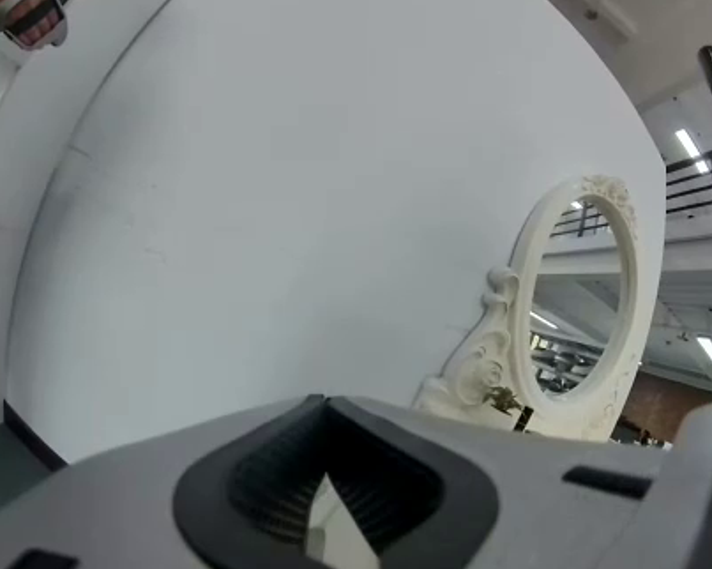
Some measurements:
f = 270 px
The distance from the camera to pixel 103,437 is 480 millimeters.
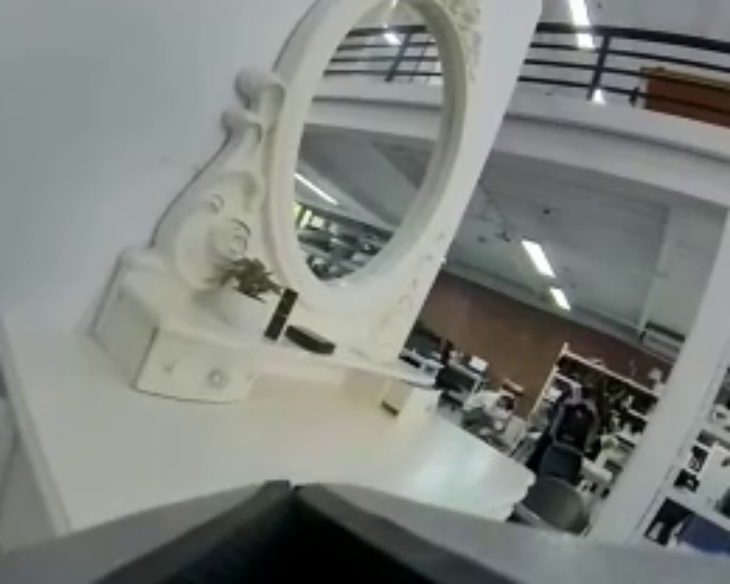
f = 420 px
The distance from the camera to the worktop at 214,450 is 391 millimeters.
